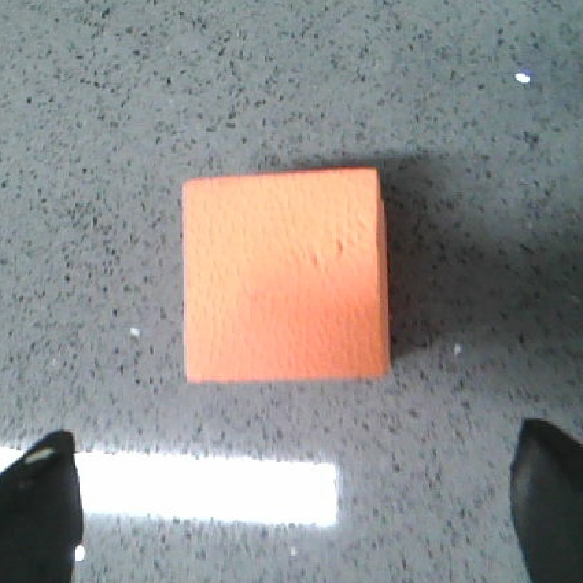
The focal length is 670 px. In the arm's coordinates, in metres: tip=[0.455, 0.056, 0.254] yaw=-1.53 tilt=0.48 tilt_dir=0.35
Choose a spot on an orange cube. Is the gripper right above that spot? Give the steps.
Orange cube: at (286, 253)
Where the gripper would land: (368, 410)
Error right in the image ≈ -0.018 m
Error up in the image ≈ 0.051 m
Image right, in the arm's axes = (cos(yaw), sin(yaw)) = (cos(-1.53), sin(-1.53)) = (0.041, -0.999)
Image up, in the arm's axes = (-sin(yaw), cos(yaw)) = (0.999, 0.041)
Move = error right × image right + error up × image up = -0.018 × (0.041, -0.999) + 0.051 × (0.999, 0.041) = (0.050, 0.020) m
Goal = tip + move = (0.455, 0.056) + (0.050, 0.020) = (0.505, 0.076) m
Length of the move = √(0.050² + 0.020²) = 0.054 m
Lined up (within 0.02 m)? 0.054 ≥ 0.02, so no
